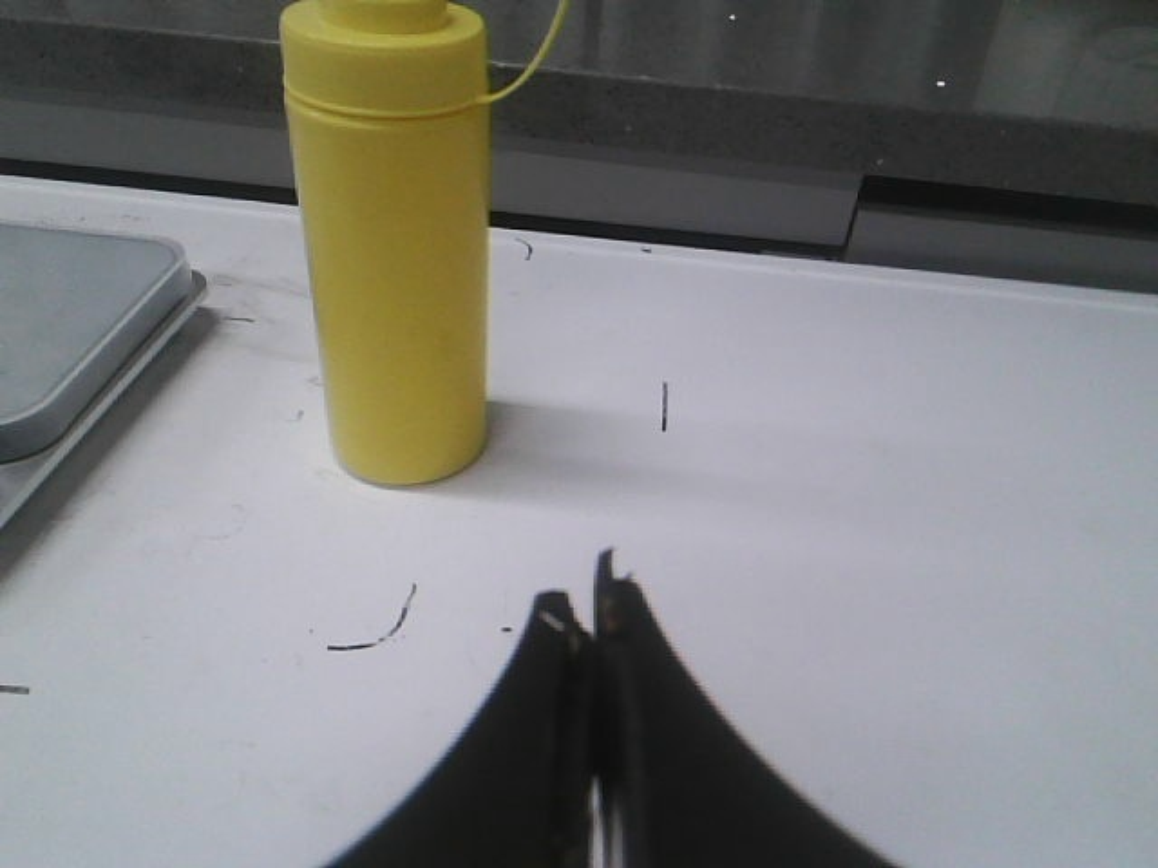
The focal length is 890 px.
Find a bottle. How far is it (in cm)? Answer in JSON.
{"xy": [388, 107], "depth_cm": 25.5}
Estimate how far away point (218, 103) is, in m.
0.504
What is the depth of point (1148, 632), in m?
0.311
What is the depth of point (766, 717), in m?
0.271
